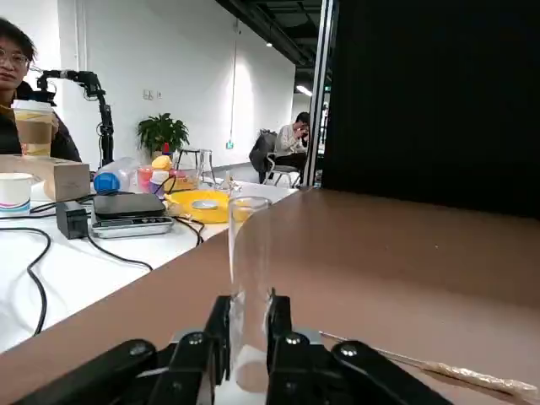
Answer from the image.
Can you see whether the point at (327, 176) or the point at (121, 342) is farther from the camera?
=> point at (327, 176)
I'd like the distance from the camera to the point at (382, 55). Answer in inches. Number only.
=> 44.7
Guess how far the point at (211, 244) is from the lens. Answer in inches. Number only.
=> 23.3
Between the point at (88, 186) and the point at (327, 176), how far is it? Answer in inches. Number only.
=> 32.7
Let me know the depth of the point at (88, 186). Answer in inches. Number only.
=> 33.6
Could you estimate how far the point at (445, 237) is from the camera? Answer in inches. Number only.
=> 30.3
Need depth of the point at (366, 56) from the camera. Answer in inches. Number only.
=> 45.4
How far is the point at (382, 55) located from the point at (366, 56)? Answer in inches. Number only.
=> 2.1
